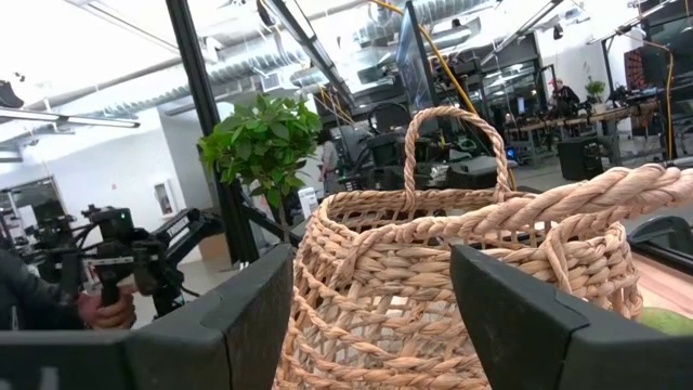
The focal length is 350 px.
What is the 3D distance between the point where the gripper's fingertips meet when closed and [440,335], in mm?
102

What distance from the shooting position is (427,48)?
1009mm

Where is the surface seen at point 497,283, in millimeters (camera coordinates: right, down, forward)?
(35, 19, 80)

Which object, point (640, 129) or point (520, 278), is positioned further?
point (640, 129)

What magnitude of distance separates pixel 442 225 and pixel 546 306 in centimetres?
12.3

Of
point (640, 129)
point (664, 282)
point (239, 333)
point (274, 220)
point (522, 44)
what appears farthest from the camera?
point (522, 44)

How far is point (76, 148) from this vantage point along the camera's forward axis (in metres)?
4.878

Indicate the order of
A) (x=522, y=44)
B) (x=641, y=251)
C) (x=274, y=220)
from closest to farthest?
(x=641, y=251), (x=274, y=220), (x=522, y=44)

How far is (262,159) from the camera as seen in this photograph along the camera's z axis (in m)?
0.608

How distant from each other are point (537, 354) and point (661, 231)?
28.18 inches

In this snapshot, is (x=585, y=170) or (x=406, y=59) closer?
(x=406, y=59)

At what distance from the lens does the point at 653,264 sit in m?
0.537

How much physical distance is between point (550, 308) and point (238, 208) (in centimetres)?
74.4

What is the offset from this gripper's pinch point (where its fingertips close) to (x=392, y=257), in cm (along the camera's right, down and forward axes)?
(1.6, 1.5, 9.0)

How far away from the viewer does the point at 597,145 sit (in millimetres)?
4304

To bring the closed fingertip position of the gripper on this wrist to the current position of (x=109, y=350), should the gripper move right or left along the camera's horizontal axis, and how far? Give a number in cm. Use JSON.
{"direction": "left", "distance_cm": 3.4}

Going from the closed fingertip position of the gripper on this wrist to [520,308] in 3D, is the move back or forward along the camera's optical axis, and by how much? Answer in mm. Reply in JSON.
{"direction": "back", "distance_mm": 38}

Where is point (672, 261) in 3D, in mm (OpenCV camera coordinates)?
(487, 95, 519)

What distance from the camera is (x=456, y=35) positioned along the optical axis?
528.0cm

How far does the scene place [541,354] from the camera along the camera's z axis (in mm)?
65

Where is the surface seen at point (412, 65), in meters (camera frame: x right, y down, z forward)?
(0.213, -0.424, 1.127)

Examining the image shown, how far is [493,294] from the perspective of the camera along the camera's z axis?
8.1 centimetres

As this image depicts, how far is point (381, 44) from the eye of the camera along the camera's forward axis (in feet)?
16.830

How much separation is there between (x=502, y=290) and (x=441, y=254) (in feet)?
0.376

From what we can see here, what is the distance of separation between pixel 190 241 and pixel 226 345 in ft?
3.051

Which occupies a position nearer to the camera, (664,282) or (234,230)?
(664,282)

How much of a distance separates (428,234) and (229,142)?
0.493 m
